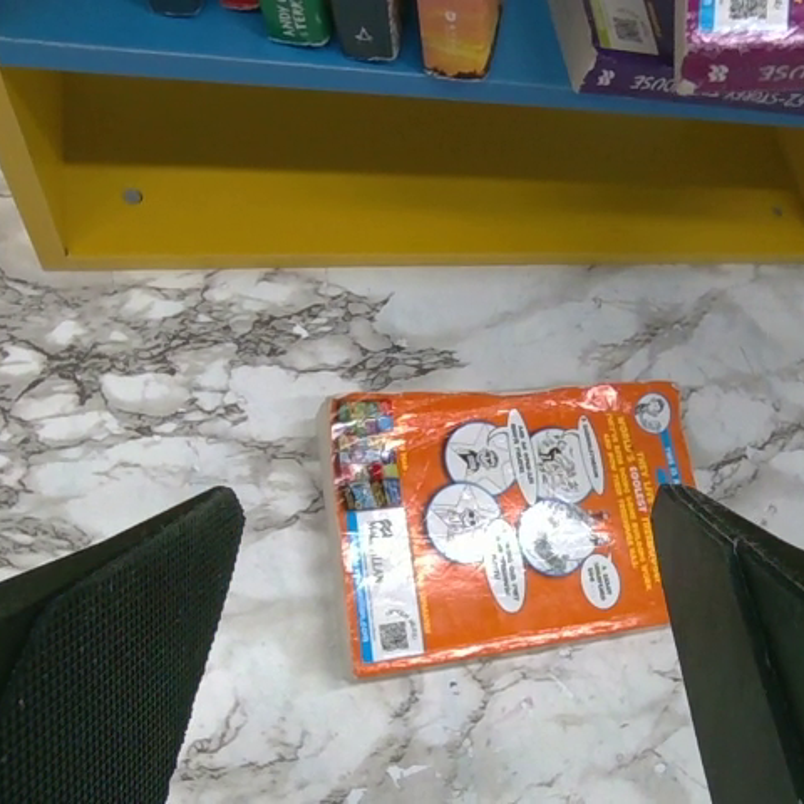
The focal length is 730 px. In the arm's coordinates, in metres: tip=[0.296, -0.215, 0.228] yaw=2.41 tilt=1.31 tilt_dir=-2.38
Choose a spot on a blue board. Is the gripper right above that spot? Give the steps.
Blue board: pixel (106, 37)
Going straight down, the gripper lands at: (323, 633)
Error right in the picture ≈ -0.108 m
Error up in the picture ≈ 0.179 m
Picture right, in the arm's axes = (cos(yaw), sin(yaw)) = (cos(2.41), sin(2.41)) = (-0.744, 0.668)
Picture up, in the arm's axes = (-sin(yaw), cos(yaw)) = (-0.668, -0.744)
Move = error right * picture right + error up * picture up = -0.108 * (-0.744, 0.668) + 0.179 * (-0.668, -0.744) = (-0.039, -0.205) m
New position = tip + move = (0.296, -0.215) + (-0.039, -0.205) = (0.257, -0.420) m
Distance to move = sqrt((-0.039)^2 + (-0.205)^2) = 0.209 m
Lined up (within 0.02 m)? 0.209 >= 0.02, so no
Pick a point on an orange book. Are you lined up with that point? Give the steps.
Orange book: pixel (491, 489)
Going straight down, the gripper lands at: (323, 633)
Error right in the picture ≈ 0.073 m
Error up in the picture ≈ 0.068 m
Picture right, in the arm's axes = (cos(yaw), sin(yaw)) = (cos(2.41), sin(2.41)) = (-0.744, 0.668)
Picture up, in the arm's axes = (-sin(yaw), cos(yaw)) = (-0.668, -0.744)
Move = error right * picture right + error up * picture up = 0.073 * (-0.744, 0.668) + 0.068 * (-0.668, -0.744) = (-0.100, -0.002) m
New position = tip + move = (0.296, -0.215) + (-0.100, -0.002) = (0.196, -0.217) m
Distance to move = sqrt((-0.100)^2 + (-0.002)^2) = 0.100 m
Lined up (within 0.02 m)? 0.100 >= 0.02, so no
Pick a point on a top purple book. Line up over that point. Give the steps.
Top purple book: pixel (757, 42)
Going straight down, the gripper lands at: (323, 633)
Error right in the picture ≈ 0.095 m
Error up in the picture ≈ 0.154 m
Picture right, in the arm's axes = (cos(yaw), sin(yaw)) = (cos(2.41), sin(2.41)) = (-0.744, 0.668)
Picture up, in the arm's axes = (-sin(yaw), cos(yaw)) = (-0.668, -0.744)
Move = error right * picture right + error up * picture up = 0.095 * (-0.744, 0.668) + 0.154 * (-0.668, -0.744) = (-0.174, -0.051) m
New position = tip + move = (0.296, -0.215) + (-0.174, -0.051) = (0.122, -0.266) m
Distance to move = sqrt((-0.174)^2 + (-0.051)^2) = 0.181 m
Already lined up (within 0.02 m)? 0.181 >= 0.02, so no
